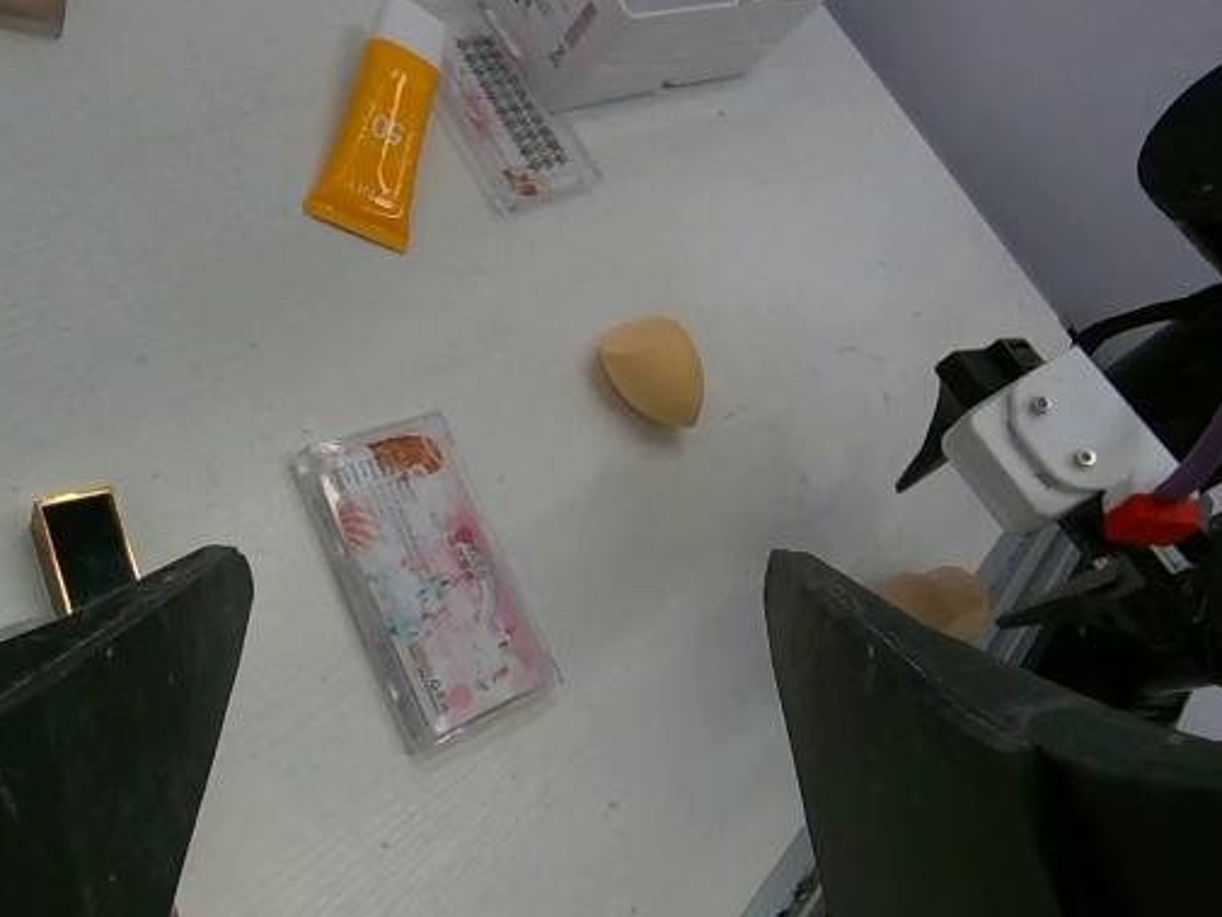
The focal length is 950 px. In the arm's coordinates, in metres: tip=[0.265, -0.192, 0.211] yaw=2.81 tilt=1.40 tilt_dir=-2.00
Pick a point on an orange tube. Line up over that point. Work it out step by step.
Orange tube: pixel (364, 194)
Where the gripper would land: (218, 769)
Gap right in the image ~ 0.018 m
Gap up in the image ~ 0.231 m
Image right, in the arm's axes = (cos(yaw), sin(yaw)) = (cos(2.81), sin(2.81)) = (-0.946, 0.326)
Image up, in the arm's axes = (-sin(yaw), cos(yaw)) = (-0.326, -0.946)
Move = gap right * image right + gap up * image up = 0.018 * (-0.946, 0.326) + 0.231 * (-0.326, -0.946) = (-0.092, -0.213) m
Target = tip + move = (0.265, -0.192) + (-0.092, -0.213) = (0.173, -0.405) m
Length of the move = sqrt((-0.092)**2 + (-0.213)**2) = 0.232 m
Already lined up (within 0.02 m)? 0.232 >= 0.02, so no
